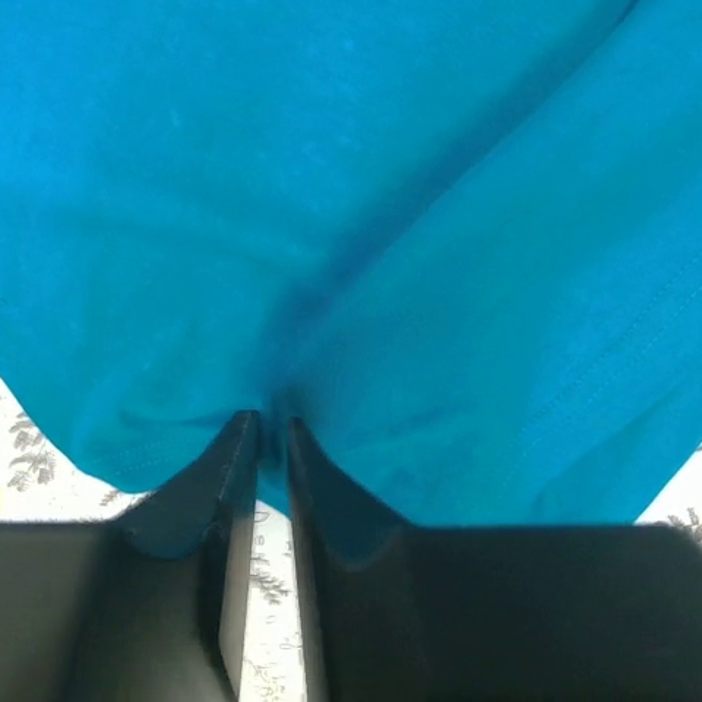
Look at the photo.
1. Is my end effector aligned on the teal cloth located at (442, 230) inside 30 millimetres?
no
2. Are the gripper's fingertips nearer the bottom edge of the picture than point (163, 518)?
no
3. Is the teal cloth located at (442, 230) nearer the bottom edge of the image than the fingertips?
no
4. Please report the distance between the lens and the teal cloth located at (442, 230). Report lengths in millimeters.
169 millimetres
